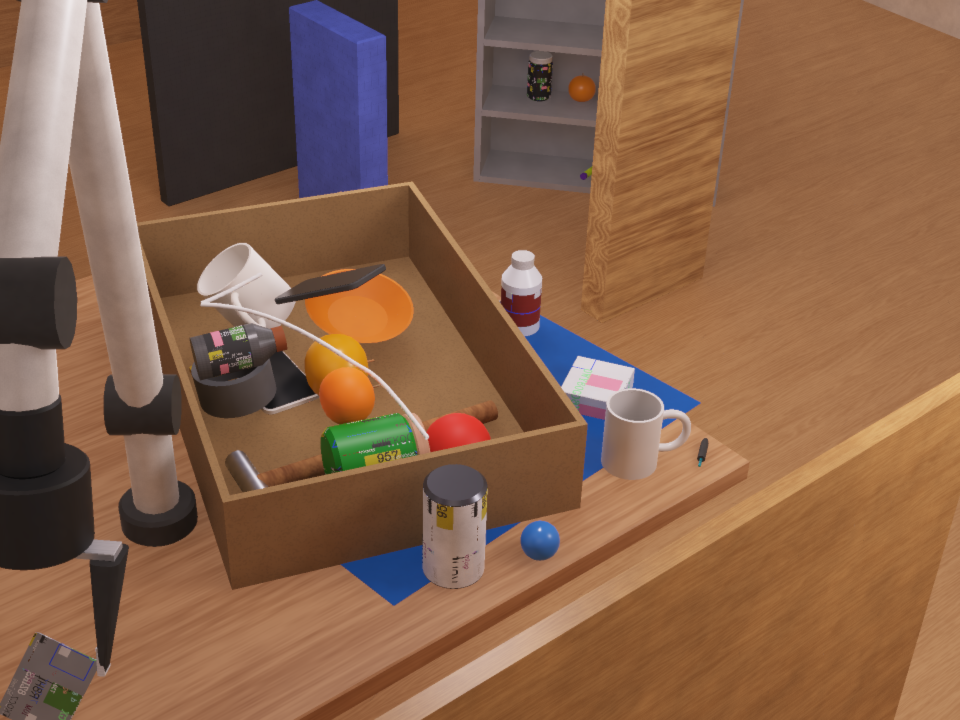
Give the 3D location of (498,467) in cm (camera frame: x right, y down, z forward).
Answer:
(2.0, 11.6, 147.8)

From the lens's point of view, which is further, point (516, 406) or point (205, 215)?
point (205, 215)

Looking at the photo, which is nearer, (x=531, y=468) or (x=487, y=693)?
(x=487, y=693)

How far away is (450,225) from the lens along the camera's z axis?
10.985ft

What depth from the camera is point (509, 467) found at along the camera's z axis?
1484 millimetres

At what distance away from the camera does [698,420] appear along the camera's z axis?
272.3 cm

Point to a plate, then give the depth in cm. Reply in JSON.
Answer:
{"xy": [364, 310], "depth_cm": 180.7}

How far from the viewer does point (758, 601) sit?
4.009 feet

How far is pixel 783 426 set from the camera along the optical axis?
106.85 inches

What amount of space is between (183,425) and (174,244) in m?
0.349

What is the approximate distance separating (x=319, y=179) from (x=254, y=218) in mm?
1307

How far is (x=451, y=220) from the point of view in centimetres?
336.9

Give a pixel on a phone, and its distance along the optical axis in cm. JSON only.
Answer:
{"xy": [330, 284], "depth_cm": 170.7}

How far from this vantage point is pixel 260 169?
3.512m

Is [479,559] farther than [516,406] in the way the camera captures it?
No

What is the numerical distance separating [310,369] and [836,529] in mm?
688

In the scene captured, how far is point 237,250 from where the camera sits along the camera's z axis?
1796mm

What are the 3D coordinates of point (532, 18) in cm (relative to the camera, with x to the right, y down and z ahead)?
(13.2, -85.7, 343.9)

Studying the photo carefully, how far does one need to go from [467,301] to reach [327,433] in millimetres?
342
